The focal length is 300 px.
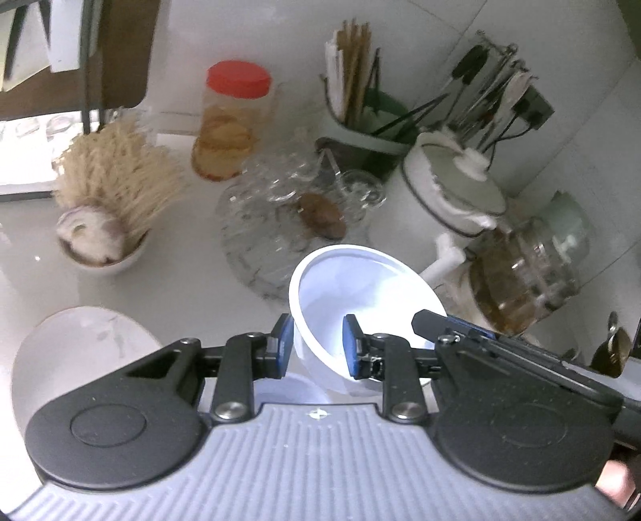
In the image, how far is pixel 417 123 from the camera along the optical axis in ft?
1.602

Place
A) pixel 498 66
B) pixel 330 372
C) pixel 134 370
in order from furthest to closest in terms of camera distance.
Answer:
pixel 498 66, pixel 330 372, pixel 134 370

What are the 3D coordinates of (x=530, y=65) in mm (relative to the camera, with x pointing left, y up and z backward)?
(-464, 414, -453)

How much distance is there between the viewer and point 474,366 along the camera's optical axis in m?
0.083

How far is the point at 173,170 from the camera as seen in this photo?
29.8 centimetres

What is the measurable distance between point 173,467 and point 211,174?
45.0 centimetres

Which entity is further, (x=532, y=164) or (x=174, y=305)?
(x=532, y=164)

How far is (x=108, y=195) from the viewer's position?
0.831 ft

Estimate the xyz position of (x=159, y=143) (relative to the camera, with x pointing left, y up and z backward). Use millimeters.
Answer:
(277, 185, -439)

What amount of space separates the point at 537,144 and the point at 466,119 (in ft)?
1.476

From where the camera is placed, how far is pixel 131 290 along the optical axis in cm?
29.8

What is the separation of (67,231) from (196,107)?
0.311 meters

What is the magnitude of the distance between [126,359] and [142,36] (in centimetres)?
38.1

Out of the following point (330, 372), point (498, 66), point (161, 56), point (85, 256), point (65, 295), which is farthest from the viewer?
point (498, 66)

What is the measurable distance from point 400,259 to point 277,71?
35.4cm

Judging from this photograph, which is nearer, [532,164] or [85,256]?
[85,256]

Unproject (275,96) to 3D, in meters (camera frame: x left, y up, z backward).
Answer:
(0.068, 0.225, -0.395)

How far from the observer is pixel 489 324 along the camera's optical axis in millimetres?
420

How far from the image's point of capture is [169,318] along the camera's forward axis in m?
0.303

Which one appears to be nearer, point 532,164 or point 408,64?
point 408,64

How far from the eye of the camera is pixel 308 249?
31.7 cm

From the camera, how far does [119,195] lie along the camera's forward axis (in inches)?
10.24

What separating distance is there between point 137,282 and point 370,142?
38.1 cm
